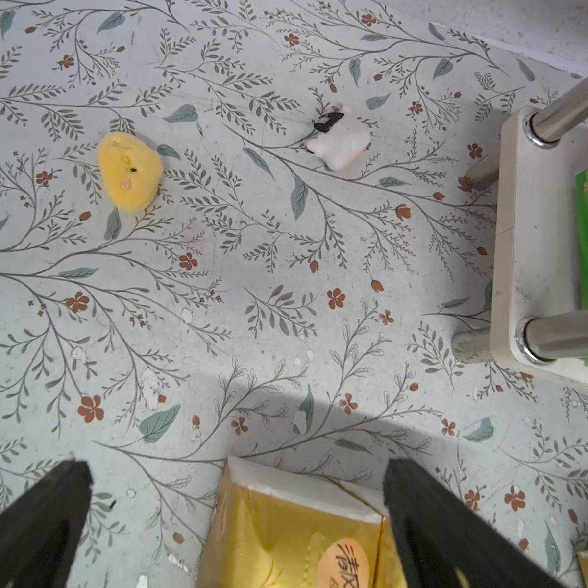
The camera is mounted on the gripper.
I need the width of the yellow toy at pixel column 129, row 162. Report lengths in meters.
0.047 m.
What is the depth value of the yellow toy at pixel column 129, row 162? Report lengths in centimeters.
25.5 cm.
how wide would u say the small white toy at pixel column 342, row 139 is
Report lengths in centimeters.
4.3 cm.
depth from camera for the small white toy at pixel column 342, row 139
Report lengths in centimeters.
28.2 cm.
